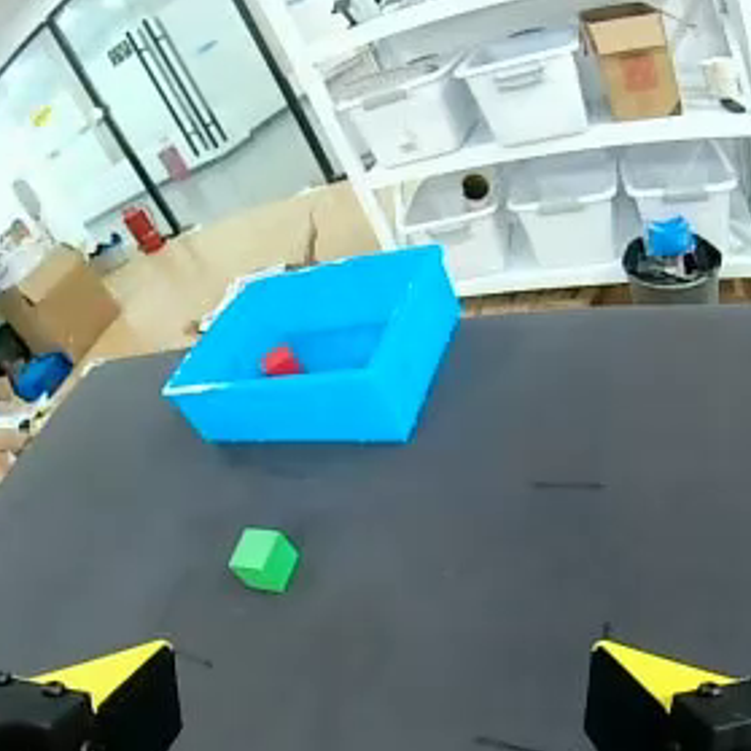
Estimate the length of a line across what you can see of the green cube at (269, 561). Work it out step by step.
Actual size ≈ 4.5 cm
Opposite edges: (231, 552), (297, 568)
Apparent size = √((297 - 231)² + (568 - 552)²) = 68 px
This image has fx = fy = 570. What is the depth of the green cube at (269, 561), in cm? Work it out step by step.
Distance = focal length × actual size / apparent size = 570 × 4.5 / 68 = 37.7 cm
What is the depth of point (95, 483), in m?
0.556
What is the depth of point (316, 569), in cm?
36.9
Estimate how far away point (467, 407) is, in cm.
41.8
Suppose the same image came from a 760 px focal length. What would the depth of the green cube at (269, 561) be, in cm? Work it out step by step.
Distance = focal length × actual size / apparent size = 760 × 4.5 / 68 = 50.3 cm
